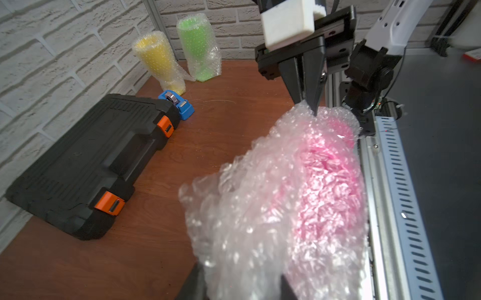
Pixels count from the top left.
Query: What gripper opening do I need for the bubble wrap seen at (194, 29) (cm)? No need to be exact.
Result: 12
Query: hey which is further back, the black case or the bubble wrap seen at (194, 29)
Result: bubble wrap
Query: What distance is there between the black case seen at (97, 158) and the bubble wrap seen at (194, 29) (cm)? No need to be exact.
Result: 46
